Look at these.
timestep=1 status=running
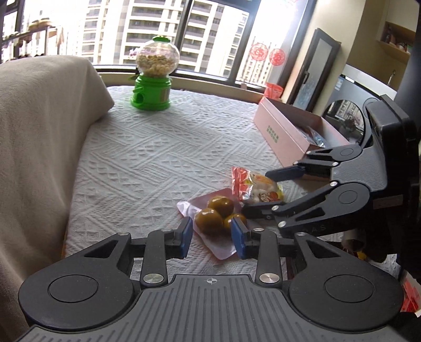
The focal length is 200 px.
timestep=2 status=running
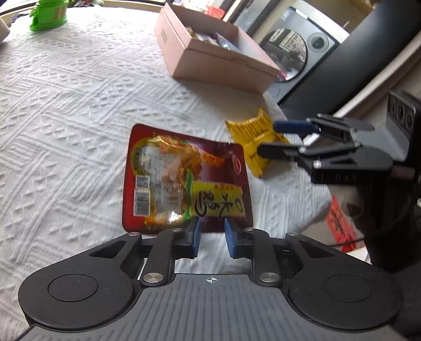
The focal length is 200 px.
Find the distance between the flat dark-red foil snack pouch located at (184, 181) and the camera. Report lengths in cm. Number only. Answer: 15.4
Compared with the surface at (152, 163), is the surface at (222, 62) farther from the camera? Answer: yes
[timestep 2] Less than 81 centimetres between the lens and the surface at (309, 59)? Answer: no
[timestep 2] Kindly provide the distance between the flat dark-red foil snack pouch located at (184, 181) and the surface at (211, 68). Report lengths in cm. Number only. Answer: 19.5
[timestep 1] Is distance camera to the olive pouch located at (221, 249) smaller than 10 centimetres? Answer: no
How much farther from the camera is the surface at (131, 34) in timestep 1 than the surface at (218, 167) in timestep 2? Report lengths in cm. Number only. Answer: 138.6
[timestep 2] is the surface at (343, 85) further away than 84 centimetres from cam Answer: yes
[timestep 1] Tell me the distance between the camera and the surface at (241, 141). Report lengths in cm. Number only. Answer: 35.8
